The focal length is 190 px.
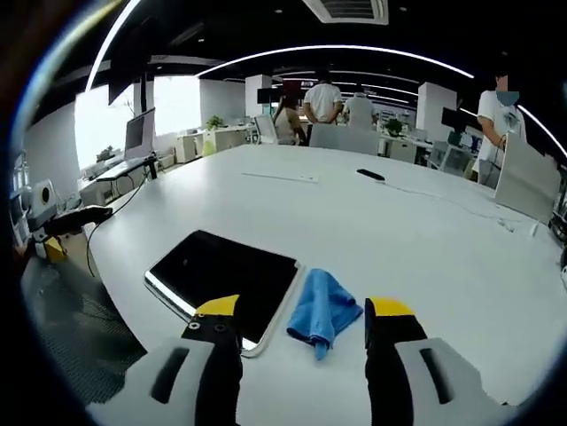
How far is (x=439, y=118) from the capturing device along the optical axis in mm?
3794

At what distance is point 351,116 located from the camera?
6.829 feet

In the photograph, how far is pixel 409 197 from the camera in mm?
487

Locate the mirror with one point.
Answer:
(221, 278)

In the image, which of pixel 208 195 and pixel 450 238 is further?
pixel 208 195

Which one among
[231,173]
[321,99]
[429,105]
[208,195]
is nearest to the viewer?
[208,195]

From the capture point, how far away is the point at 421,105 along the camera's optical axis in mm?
4137

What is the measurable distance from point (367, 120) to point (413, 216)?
2.143m

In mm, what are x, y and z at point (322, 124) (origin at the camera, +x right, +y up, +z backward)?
(188, 581, -1085)

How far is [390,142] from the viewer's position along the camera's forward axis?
8.040ft

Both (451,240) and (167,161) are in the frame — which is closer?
(451,240)

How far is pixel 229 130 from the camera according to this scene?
3.627 m

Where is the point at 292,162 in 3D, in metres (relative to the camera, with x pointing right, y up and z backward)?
(-0.003, 0.228, -0.785)

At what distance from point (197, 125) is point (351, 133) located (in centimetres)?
524.4

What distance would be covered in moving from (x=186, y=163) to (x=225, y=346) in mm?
5101

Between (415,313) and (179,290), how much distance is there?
324mm

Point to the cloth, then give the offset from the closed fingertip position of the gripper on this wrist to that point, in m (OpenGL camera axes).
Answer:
[321,307], offset (0.018, -0.041, -0.050)

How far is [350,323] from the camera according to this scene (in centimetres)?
18.4

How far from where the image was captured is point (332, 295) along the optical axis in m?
0.204
